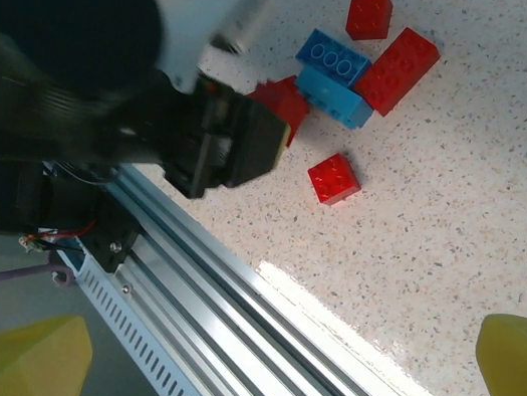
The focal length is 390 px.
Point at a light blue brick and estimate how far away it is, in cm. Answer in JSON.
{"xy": [342, 104], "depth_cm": 31.5}
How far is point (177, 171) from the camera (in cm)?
23.3
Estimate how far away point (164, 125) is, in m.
0.219
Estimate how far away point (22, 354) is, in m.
0.071
